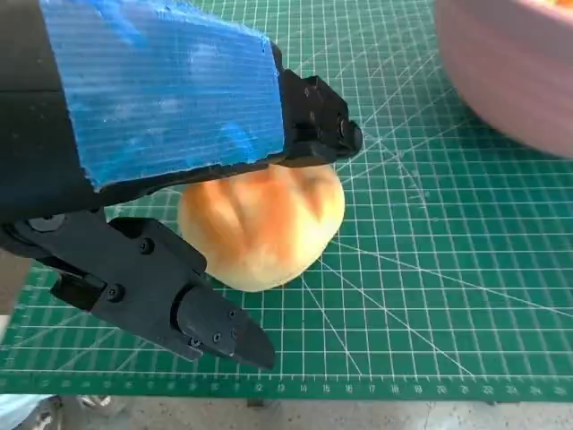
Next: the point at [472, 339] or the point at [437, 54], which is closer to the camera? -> The point at [472, 339]
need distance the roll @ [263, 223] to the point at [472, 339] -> Approx. 107mm
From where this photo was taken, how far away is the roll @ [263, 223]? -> Approx. 141mm
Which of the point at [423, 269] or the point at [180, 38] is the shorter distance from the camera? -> The point at [180, 38]
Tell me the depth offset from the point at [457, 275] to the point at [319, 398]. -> Approx. -24mm
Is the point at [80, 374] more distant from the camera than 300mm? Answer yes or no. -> No
